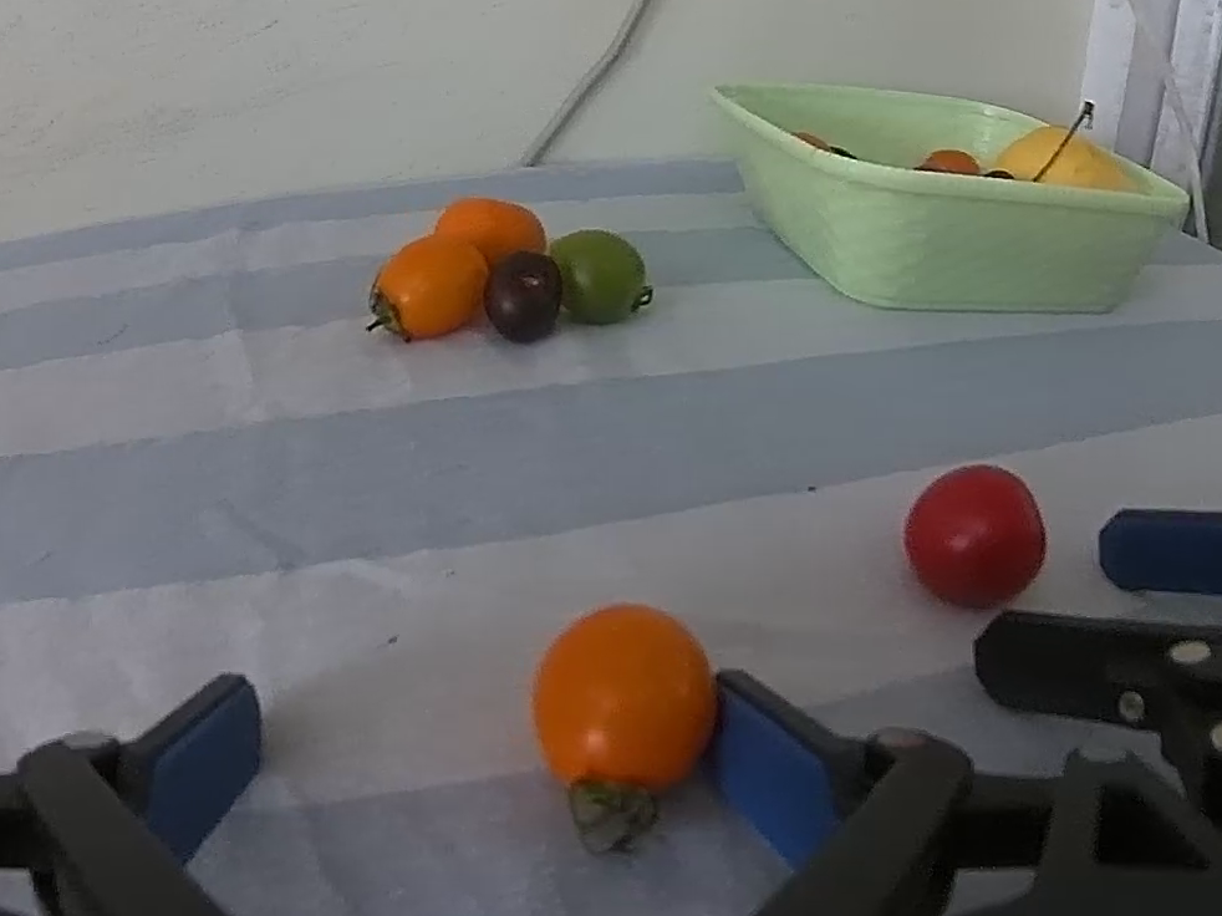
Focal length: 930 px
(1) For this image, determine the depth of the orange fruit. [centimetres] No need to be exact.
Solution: about 13 cm
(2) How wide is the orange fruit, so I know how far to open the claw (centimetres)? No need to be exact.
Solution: about 3 cm
